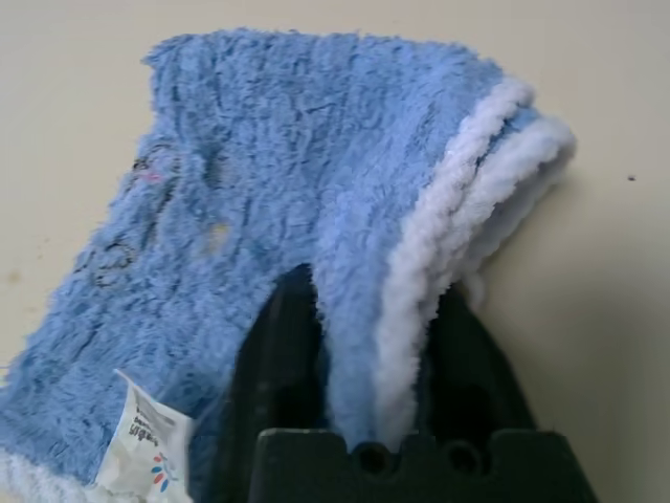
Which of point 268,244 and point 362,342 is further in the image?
point 268,244

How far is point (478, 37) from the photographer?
143 millimetres

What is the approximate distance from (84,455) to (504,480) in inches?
4.82

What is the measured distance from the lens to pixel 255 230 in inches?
5.18

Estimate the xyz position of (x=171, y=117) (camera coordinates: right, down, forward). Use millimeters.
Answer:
(-56, -47, 144)

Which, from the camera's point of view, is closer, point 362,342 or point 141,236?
point 362,342

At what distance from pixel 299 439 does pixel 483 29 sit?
14.6cm

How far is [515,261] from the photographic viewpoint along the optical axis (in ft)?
0.385

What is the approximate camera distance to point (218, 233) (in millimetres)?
134

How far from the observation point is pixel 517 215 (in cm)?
11.6

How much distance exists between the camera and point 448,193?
0.094 metres

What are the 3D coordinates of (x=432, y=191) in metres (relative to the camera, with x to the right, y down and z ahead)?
(0.024, -0.014, 0.095)

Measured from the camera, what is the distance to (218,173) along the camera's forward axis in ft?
0.454

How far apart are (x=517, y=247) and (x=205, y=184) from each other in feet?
0.328

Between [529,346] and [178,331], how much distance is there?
10.3 cm

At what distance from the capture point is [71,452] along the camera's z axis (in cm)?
12.5

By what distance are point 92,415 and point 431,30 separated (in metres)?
0.173

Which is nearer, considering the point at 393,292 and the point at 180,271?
the point at 393,292

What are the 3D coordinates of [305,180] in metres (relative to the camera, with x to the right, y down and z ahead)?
(-0.008, -0.022, 0.131)

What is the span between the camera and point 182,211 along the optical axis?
13.6cm

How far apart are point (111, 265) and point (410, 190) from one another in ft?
0.332
